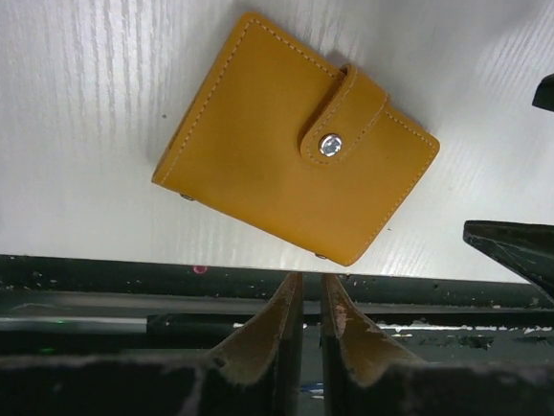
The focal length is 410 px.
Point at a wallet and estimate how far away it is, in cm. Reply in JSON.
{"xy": [294, 153], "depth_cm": 17.0}
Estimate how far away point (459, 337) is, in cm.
29.4
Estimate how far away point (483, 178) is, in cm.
21.7
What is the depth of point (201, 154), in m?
0.162
